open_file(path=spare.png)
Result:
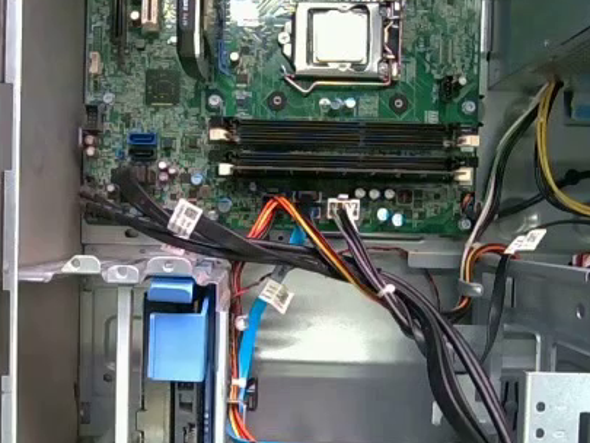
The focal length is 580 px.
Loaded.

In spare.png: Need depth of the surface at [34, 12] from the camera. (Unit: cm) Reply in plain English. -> The image puts the surface at [34, 12] at a depth of 26.5 cm.
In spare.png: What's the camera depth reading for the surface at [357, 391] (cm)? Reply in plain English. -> By my estimate, the surface at [357, 391] is 38.0 cm from the camera.
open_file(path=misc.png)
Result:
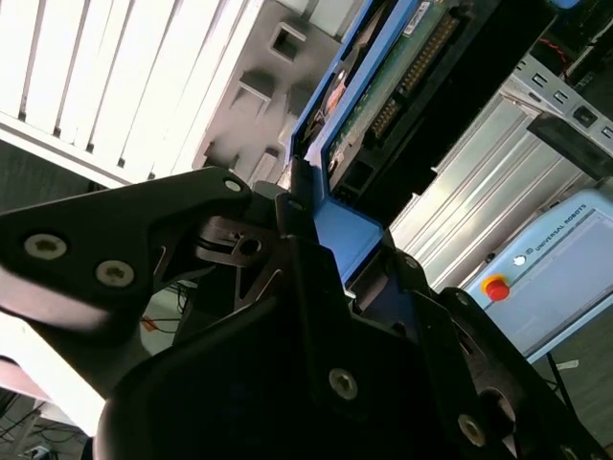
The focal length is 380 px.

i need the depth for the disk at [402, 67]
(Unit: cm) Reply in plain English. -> From the viewpoint of this photo, the disk at [402, 67] is 11.7 cm away.
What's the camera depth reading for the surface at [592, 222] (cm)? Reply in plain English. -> Measured from the camera, the surface at [592, 222] is 48.8 cm away.
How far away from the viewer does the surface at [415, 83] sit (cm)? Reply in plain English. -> The camera sees the surface at [415, 83] at a depth of 11.4 cm.
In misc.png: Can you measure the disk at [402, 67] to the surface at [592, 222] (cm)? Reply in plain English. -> From the disk at [402, 67] to the surface at [592, 222] it is 50.7 cm.
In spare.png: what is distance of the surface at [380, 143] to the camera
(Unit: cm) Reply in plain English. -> The distance between the lens and the surface at [380, 143] is 35.8 cm.
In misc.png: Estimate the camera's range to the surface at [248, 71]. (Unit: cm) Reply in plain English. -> The surface at [248, 71] appears at a camera distance of 41.4 cm.
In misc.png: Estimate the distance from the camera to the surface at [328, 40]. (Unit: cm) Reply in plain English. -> From the lens, the surface at [328, 40] is about 39.7 cm away.
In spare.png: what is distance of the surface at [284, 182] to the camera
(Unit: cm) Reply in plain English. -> The camera is separated from the surface at [284, 182] by 35.8 cm.
